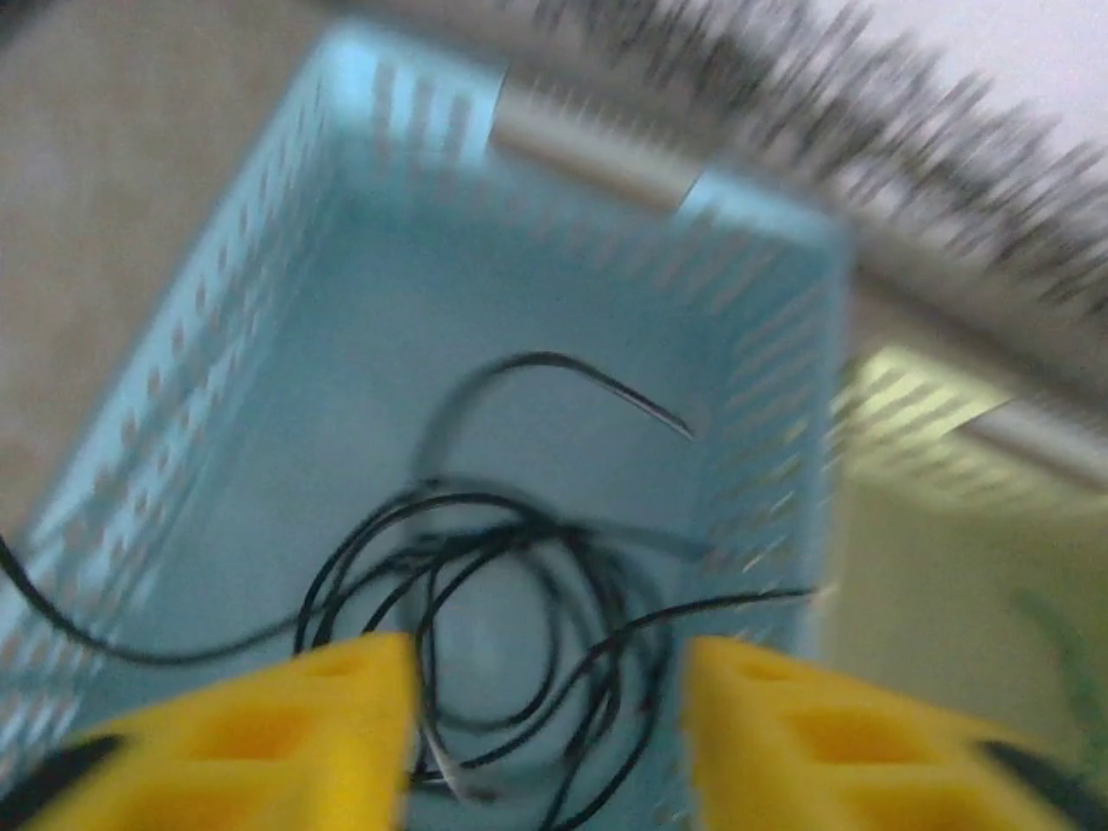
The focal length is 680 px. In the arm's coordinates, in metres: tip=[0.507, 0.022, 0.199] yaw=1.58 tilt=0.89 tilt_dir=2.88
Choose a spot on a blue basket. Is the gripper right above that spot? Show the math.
Blue basket: at (779, 399)
Where the gripper would land: (398, 690)
Offset right in the picture ≈ 0.125 m
Offset up in the picture ≈ 0.103 m
Picture right, in the arm's axes = (cos(yaw), sin(yaw)) = (cos(1.58), sin(1.58)) = (-0.009, 1.000)
Picture up, in the arm's axes = (-sin(yaw), cos(yaw)) = (-1.000, -0.009)
Move = offset right × picture right + offset up × picture up = 0.125 × (-0.009, 1.000) + 0.103 × (-1.000, -0.009) = (-0.104, 0.124) m
Goal = tip + move = (0.507, 0.022) + (-0.104, 0.124) = (0.403, 0.146) m
Length of the move = √((-0.104)² + 0.124²) = 0.162 m
Lined up (within 0.02 m)? 0.162 ≥ 0.02, so no
